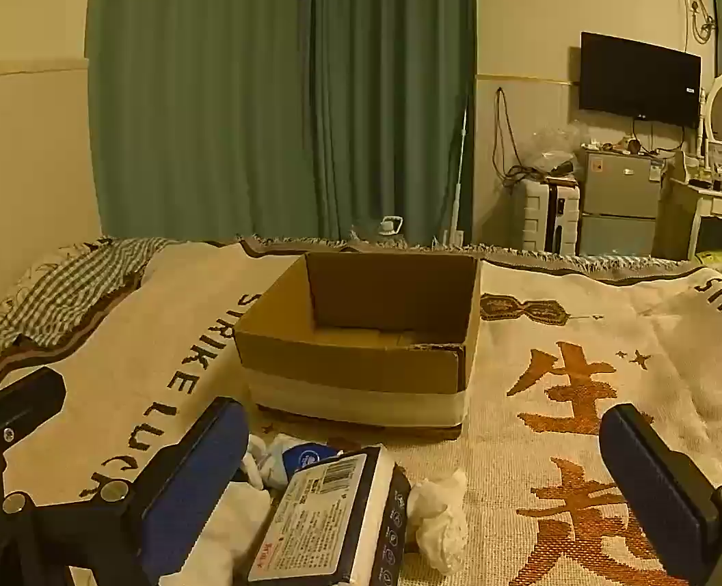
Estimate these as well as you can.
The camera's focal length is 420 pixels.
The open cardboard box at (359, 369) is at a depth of 13.7 inches.
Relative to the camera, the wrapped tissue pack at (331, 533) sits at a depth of 8.1 inches.
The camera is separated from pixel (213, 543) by 9.0 inches.
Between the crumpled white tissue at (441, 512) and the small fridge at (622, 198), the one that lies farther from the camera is the small fridge.
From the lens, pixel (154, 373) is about 19.3 inches away.
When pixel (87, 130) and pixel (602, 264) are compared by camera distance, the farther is pixel (87, 130).
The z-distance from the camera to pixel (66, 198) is 31.2 inches.
